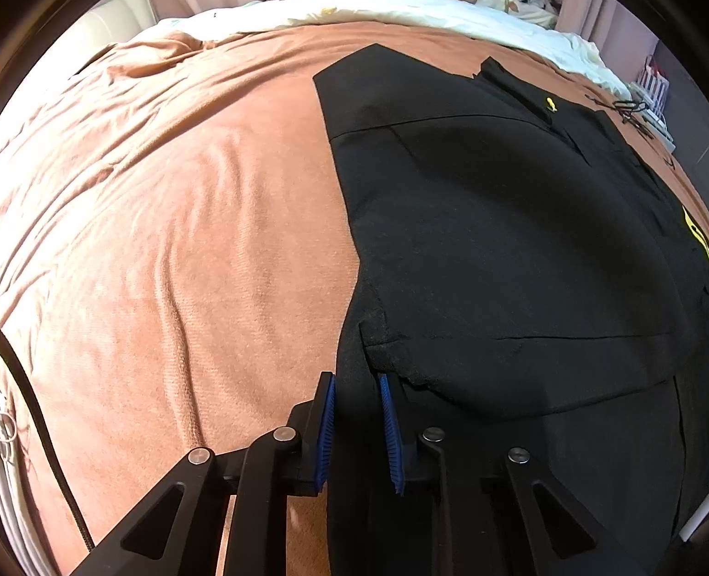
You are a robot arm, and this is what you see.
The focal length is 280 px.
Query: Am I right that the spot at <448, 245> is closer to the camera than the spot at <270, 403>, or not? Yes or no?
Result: no
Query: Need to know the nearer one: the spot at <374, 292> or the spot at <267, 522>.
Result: the spot at <267, 522>
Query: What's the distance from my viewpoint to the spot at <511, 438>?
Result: 99 mm
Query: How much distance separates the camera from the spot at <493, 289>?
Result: 129 mm
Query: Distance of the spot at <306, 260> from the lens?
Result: 150 mm
